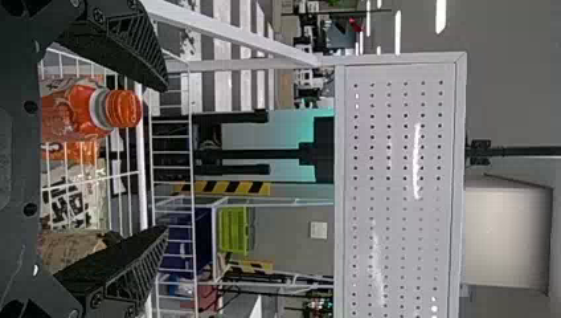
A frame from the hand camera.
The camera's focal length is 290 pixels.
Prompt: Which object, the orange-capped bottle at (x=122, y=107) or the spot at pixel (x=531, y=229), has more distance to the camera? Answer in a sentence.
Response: The spot at pixel (x=531, y=229) sits farther back.

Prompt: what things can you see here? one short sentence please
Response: a bottle and some packages in a white wire basket, a perforated pale panel, a green crate, yellow and black striped tape and black gripper fingers.

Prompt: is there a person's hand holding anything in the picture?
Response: no, no hand in view

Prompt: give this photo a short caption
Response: robot gripper over a wire basket

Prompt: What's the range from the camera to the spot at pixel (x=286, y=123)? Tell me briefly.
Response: Estimated at 2.148m.

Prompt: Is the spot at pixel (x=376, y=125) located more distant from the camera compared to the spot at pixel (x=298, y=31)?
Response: no

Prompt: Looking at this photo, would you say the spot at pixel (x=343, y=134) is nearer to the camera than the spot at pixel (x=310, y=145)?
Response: yes

